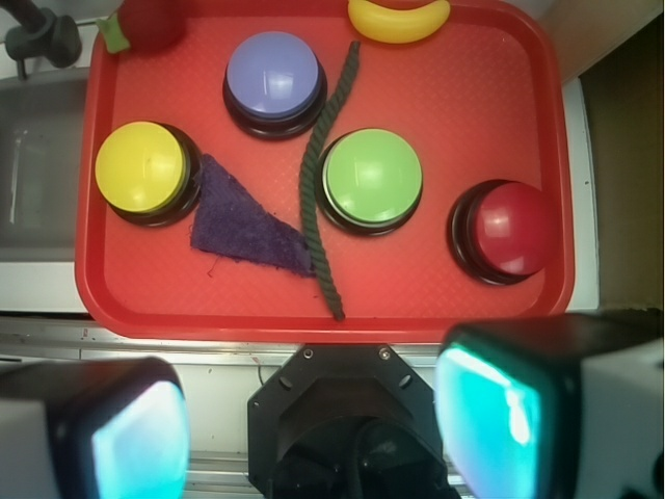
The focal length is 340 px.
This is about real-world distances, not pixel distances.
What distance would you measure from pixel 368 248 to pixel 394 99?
0.131 meters

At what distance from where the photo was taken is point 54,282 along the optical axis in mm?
281

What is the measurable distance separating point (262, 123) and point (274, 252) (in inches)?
4.03

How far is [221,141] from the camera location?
0.942ft

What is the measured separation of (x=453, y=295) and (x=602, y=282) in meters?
0.141

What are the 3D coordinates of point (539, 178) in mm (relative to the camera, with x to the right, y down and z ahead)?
(195, -66, 289)

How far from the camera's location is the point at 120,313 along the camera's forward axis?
271 millimetres

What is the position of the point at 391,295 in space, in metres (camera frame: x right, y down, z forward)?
(0.062, 0.034, 0.282)

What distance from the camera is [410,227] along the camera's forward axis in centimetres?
28.5

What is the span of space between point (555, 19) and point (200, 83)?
32.0cm

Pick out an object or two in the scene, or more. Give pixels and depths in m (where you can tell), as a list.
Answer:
- green twisted rope [309, 192]
- pale green dome button [370, 177]: 0.261 m

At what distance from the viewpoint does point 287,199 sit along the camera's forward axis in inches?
11.23

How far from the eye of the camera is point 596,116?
286mm

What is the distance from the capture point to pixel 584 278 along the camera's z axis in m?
0.288

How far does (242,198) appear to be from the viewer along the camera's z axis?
0.883ft
